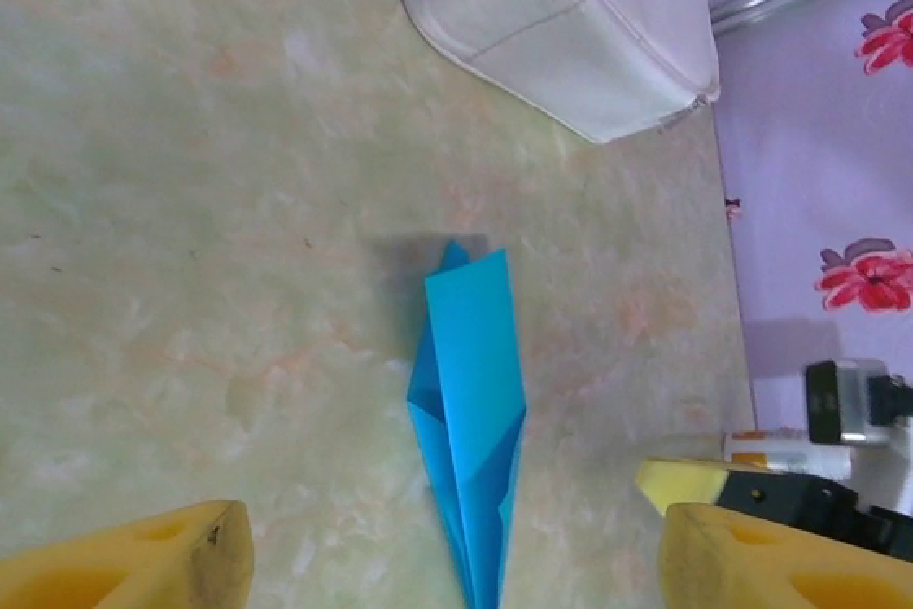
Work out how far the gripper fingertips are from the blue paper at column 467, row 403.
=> 20.9 cm
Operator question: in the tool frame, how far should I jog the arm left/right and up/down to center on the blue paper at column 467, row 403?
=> right: 0.5 cm, then down: 12.1 cm
